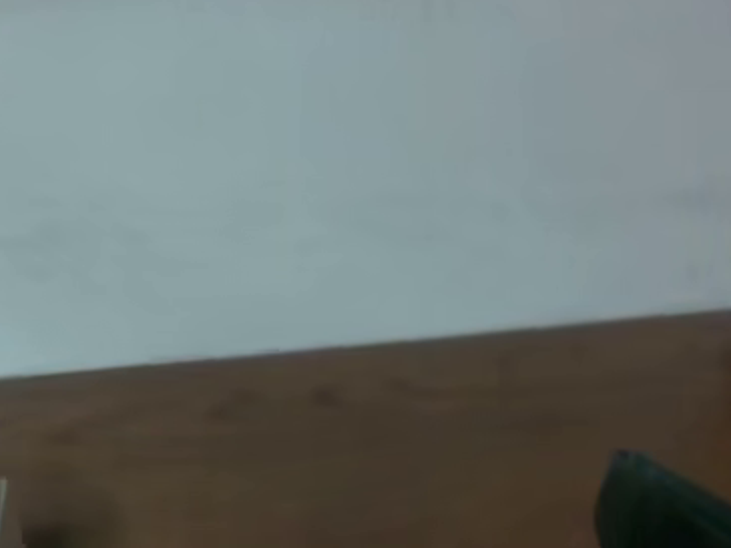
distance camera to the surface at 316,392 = 0.60 m
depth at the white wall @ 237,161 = 0.57 m
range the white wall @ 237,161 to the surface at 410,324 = 0.24 m
